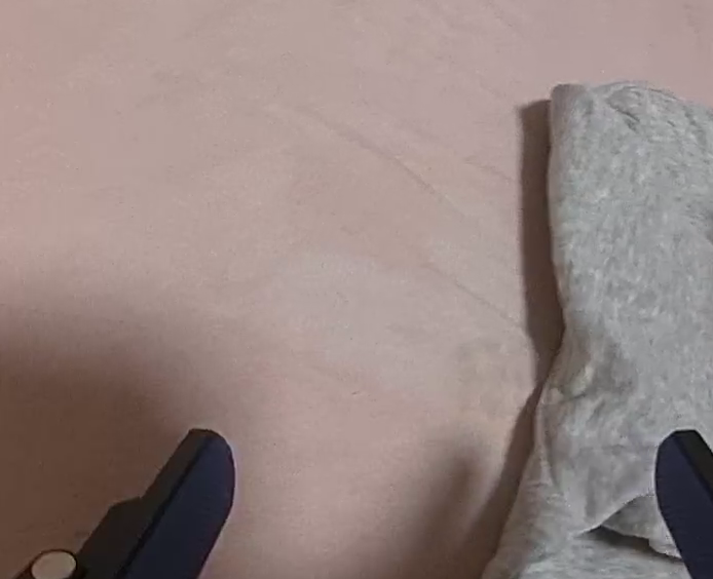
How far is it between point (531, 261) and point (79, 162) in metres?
0.150

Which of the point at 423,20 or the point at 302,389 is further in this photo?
the point at 423,20

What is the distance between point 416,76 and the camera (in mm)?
227

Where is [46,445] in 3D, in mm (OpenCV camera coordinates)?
(-78, 38, 140)

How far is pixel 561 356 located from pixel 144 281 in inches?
5.00

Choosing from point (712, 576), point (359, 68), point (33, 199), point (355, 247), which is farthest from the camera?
point (359, 68)

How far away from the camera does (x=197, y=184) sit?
0.181 meters

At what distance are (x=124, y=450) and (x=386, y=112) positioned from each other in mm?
140

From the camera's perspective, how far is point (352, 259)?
18.9 cm

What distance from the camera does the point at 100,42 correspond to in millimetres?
187

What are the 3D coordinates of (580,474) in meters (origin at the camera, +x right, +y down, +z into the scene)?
(0.063, 0.054, 0.169)

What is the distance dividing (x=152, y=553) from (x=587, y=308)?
15.5 cm

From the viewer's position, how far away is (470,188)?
8.44 inches

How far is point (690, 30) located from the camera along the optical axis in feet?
1.074

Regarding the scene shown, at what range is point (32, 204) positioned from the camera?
6.34 inches

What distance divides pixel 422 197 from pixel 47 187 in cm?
11.8

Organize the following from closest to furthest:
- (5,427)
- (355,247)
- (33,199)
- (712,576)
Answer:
1. (712,576)
2. (5,427)
3. (33,199)
4. (355,247)

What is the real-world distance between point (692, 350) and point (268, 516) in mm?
154

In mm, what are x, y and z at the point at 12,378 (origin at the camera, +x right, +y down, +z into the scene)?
(-88, 22, 143)

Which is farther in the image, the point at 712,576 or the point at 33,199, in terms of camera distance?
the point at 33,199

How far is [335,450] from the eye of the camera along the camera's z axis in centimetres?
16.5

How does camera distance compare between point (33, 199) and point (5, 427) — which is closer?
point (5, 427)

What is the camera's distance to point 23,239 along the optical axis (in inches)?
6.17
